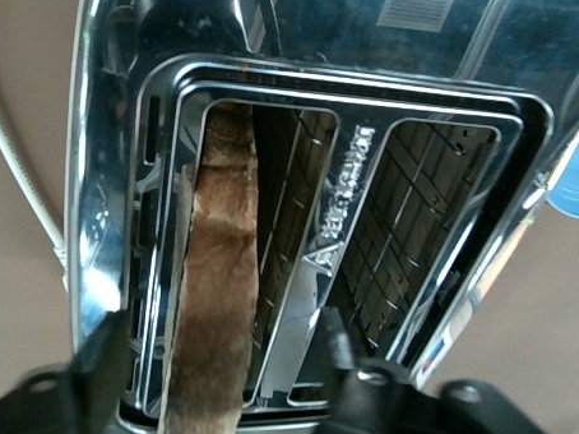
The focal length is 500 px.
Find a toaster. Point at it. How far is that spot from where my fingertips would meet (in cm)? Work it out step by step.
Where the fingertips would meet: at (225, 331), depth ≈ 16.4 cm
Toaster: at (415, 37), depth ≈ 12.0 cm
Ahead = object depth − fingertip depth = 12.0 − 16.4 = -4.4 cm
Right of the fingertips ≈ 4.9 cm
Down from the fingertips ≈ -8.8 cm
Distance = √(ahead² + right² + down²) = √((-4.4)² + 4.9² + (-8.8)²) = 11.0 cm
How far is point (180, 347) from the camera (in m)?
0.119
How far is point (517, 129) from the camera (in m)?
0.145
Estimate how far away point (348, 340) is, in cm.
13.4
